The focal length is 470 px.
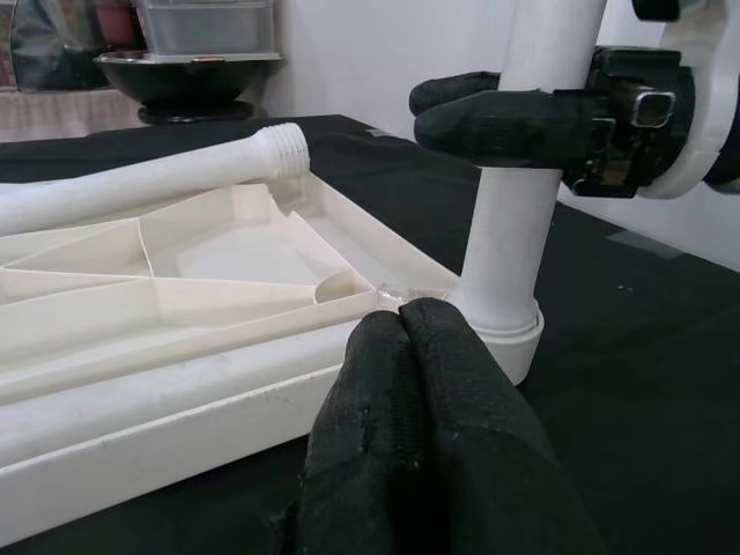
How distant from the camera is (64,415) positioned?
177 mm

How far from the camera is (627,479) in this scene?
223mm

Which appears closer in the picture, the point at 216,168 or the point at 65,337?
the point at 65,337

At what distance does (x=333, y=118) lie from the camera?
0.861 metres

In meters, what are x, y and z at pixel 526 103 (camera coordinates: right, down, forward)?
(0.055, -0.066, 0.172)

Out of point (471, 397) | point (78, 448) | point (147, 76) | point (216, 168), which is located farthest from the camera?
point (147, 76)

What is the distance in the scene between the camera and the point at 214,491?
20.2 centimetres

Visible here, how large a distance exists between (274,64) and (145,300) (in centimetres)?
92.5

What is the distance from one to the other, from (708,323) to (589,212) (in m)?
0.205

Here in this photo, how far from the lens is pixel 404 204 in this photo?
51.9cm

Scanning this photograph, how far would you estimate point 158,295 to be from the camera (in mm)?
265

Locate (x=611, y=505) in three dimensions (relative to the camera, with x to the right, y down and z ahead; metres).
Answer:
(0.104, 0.097, 0.210)

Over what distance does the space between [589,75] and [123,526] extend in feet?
0.829

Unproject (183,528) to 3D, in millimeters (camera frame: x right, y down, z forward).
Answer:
(-76, 96, 187)

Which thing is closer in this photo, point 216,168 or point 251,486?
point 251,486

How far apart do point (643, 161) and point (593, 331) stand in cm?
17.3

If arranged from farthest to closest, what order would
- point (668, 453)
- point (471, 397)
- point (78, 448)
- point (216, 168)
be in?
point (216, 168) → point (668, 453) → point (78, 448) → point (471, 397)

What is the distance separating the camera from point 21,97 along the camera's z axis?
3.743ft

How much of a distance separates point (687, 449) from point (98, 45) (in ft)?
4.275

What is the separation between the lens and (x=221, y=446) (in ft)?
0.664

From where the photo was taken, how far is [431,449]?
0.205 ft

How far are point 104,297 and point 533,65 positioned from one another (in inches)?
9.49

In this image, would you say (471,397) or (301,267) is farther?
(301,267)
